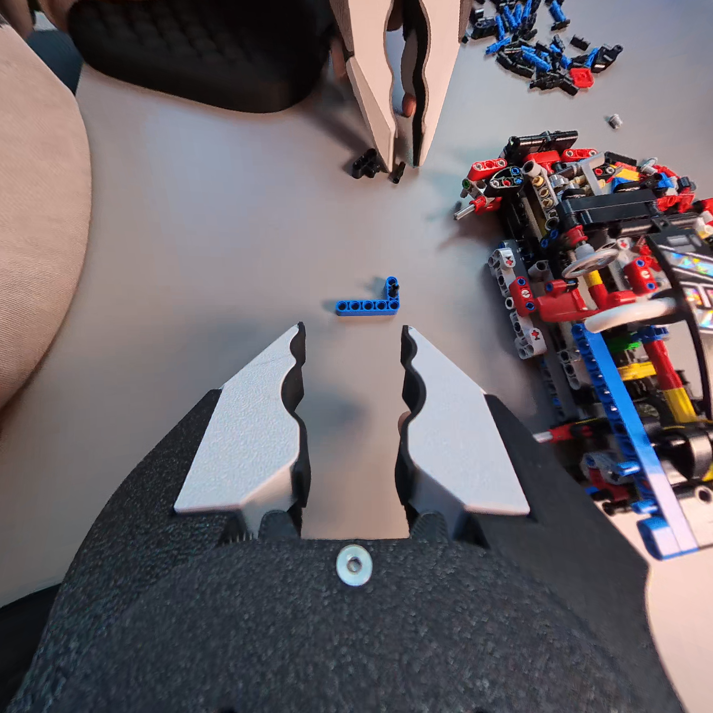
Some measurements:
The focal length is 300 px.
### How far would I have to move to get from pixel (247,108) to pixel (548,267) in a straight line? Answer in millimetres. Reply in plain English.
From pixel (247,108) to pixel (548,267) it is 241 mm.

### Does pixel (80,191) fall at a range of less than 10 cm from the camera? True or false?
false

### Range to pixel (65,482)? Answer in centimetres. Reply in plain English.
Pixel (65,482) has a depth from the camera of 15.6 cm.

